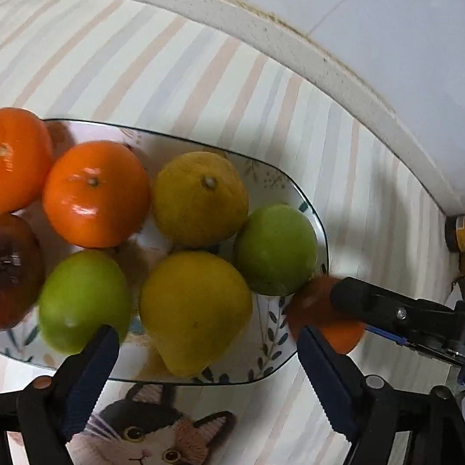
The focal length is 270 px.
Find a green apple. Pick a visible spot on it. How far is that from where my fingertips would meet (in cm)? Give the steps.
Where the fingertips would meet: pixel (206, 324), depth ≈ 13.1 cm
Green apple: pixel (275, 254), depth ≈ 14.5 cm
Forward = object depth - fingertip depth = 14.5 - 13.1 = 1.4 cm
Right of the fingertips ≈ 3.9 cm
Down from the fingertips ≈ -3.5 cm
Total distance = √(forward² + right² + down²) = √(1.4² + 3.9² + (-3.5)²) = 5.4 cm
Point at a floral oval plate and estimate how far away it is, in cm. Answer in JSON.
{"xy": [263, 346], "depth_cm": 18.4}
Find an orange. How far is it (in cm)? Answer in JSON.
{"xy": [3, 160], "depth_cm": 9.9}
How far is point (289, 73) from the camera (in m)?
0.238
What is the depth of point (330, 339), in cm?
14.2
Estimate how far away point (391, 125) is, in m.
0.249
